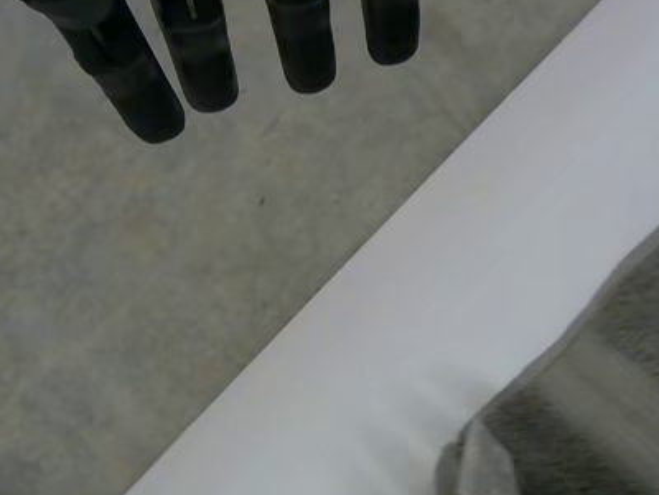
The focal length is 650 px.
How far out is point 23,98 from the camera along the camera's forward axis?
1.830 ft

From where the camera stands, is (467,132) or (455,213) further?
(467,132)

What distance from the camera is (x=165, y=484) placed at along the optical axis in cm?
56.3

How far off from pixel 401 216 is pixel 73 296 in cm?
30.1

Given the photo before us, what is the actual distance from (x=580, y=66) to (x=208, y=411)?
0.478m

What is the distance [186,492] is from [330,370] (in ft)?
0.503

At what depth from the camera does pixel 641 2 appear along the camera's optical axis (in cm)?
61.4

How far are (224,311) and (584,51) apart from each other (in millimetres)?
428

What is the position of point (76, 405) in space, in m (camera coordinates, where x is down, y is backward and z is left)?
(0.141, -0.594, 0.223)

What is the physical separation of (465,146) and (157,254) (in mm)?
315

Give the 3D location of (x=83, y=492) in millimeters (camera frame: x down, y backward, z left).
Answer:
(225, -603, 224)

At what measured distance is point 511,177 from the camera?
0.522 metres

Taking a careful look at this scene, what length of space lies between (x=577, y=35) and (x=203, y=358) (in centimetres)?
50.0

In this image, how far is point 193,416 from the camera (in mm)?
622

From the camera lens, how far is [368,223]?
65.0 centimetres

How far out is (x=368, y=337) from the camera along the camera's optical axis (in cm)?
49.1

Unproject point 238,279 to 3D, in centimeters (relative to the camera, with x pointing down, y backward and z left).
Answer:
(3.1, -62.1, 8.4)

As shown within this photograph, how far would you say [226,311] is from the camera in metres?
0.621

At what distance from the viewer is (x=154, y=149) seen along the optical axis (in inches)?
23.18
